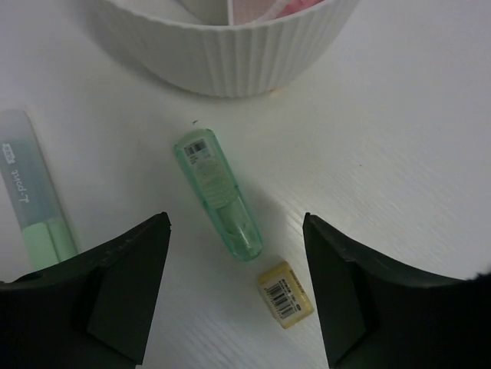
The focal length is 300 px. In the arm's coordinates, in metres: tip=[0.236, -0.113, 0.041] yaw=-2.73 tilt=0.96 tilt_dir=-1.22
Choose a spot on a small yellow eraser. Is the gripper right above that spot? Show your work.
Small yellow eraser: pixel (285, 294)
Spot straight below the gripper: (232, 220)
Gap right in the picture ≈ 0.032 m
Gap up in the picture ≈ -0.044 m
Picture right, in the arm's axes = (cos(yaw), sin(yaw)) = (cos(-2.73), sin(-2.73)) = (-0.916, -0.400)
Picture up, in the arm's axes = (-sin(yaw), cos(yaw)) = (0.400, -0.916)
Move = gap right × picture right + gap up × picture up = 0.032 × (-0.916, -0.400) + (-0.044) × (0.400, -0.916) = (-0.047, 0.028) m
Goal = tip + move = (0.236, -0.113) + (-0.047, 0.028) = (0.189, -0.085) m
Length of the move = √((-0.047)² + 0.028²) = 0.055 m
Lined up (within 0.02 m)? 0.055 ≥ 0.02, so no
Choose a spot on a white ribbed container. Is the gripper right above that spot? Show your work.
White ribbed container: pixel (230, 54)
Spot straight below the gripper: (232, 220)
Gap right in the picture ≈ -0.003 m
Gap up in the picture ≈ 0.070 m
Picture right, in the arm's axes = (cos(yaw), sin(yaw)) = (cos(-2.73), sin(-2.73)) = (-0.916, -0.400)
Picture up, in the arm's axes = (-sin(yaw), cos(yaw)) = (0.400, -0.916)
Move = gap right × picture right + gap up × picture up = -0.003 × (-0.916, -0.400) + 0.070 × (0.400, -0.916) = (0.031, -0.063) m
Goal = tip + move = (0.236, -0.113) + (0.031, -0.063) = (0.267, -0.176) m
Length of the move = √(0.031² + (-0.063)²) = 0.070 m
Lined up (within 0.02 m)? 0.070 ≥ 0.02, so no
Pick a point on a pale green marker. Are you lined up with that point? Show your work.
Pale green marker: pixel (34, 207)
Spot straight below the gripper: (232, 220)
Gap right in the picture ≈ -0.123 m
Gap up in the picture ≈ 0.009 m
Picture right, in the arm's axes = (cos(yaw), sin(yaw)) = (cos(-2.73), sin(-2.73)) = (-0.916, -0.400)
Picture up, in the arm's axes = (-sin(yaw), cos(yaw)) = (0.400, -0.916)
Move = gap right × picture right + gap up × picture up = -0.123 × (-0.916, -0.400) + 0.009 × (0.400, -0.916) = (0.116, 0.041) m
Goal = tip + move = (0.236, -0.113) + (0.116, 0.041) = (0.352, -0.072) m
Length of the move = √(0.116² + 0.041²) = 0.123 m
Lined up (within 0.02 m)? 0.123 ≥ 0.02, so no
